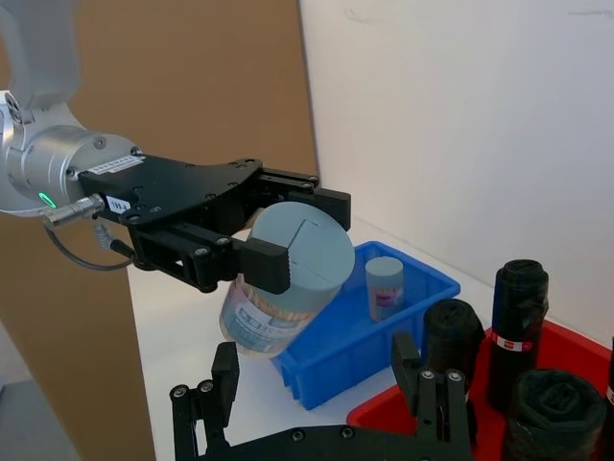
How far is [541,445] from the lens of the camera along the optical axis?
0.192 metres

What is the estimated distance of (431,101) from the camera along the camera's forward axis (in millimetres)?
561

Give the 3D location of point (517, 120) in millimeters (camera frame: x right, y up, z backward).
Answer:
(256, 133, -452)

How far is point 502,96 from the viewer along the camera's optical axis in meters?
0.460

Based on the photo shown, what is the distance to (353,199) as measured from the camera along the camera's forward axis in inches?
33.34

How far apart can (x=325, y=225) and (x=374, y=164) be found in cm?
58.1

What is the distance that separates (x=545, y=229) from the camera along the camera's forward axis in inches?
18.28

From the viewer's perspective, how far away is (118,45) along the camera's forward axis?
677mm

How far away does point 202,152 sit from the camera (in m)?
0.806

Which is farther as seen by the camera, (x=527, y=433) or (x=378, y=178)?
(x=378, y=178)

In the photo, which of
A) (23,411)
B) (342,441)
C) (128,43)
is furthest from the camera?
(23,411)

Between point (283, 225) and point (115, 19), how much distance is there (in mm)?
694

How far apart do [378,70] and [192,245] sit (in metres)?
0.587

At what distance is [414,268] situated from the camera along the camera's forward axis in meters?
0.518

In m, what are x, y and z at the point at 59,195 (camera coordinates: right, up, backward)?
(-0.147, 0.021, -0.223)

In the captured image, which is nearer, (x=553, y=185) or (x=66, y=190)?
(x=66, y=190)

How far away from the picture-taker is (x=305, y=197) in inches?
7.61

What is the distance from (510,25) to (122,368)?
0.970 meters

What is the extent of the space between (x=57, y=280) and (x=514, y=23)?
2.837 feet

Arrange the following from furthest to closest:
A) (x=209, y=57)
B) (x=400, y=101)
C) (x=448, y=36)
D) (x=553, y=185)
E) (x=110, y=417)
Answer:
(x=110, y=417), (x=209, y=57), (x=400, y=101), (x=448, y=36), (x=553, y=185)

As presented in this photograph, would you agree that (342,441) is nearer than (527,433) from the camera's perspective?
Yes

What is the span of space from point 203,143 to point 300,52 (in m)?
0.290

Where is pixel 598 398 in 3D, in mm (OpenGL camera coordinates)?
(157, -89, -201)
